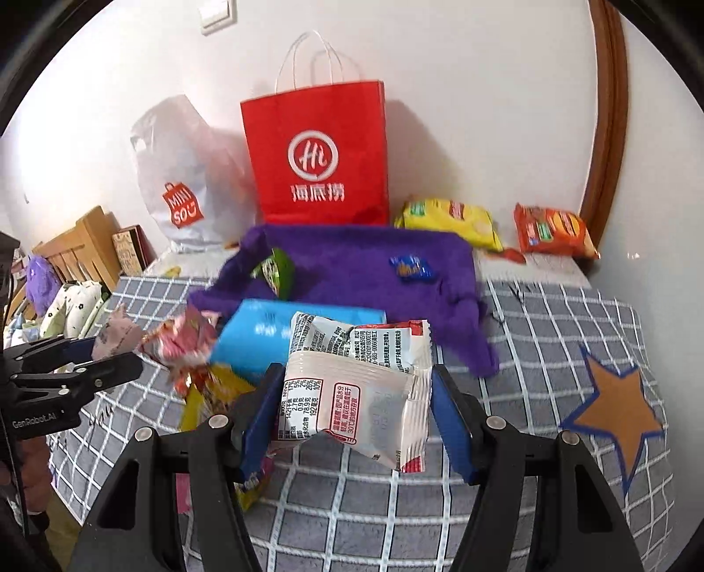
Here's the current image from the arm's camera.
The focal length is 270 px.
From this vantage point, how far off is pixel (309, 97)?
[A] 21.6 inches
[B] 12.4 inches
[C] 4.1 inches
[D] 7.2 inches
[B] 12.4 inches
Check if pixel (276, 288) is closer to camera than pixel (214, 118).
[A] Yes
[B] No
[A] Yes
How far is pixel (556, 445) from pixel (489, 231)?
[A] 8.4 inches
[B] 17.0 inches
[B] 17.0 inches
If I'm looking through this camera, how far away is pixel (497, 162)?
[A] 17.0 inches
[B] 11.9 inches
[A] 17.0 inches
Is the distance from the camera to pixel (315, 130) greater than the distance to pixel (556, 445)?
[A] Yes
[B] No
[A] Yes
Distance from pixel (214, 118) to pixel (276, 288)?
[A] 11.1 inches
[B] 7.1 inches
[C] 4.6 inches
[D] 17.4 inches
[D] 17.4 inches
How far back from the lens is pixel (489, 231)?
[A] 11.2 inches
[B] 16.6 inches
[B] 16.6 inches
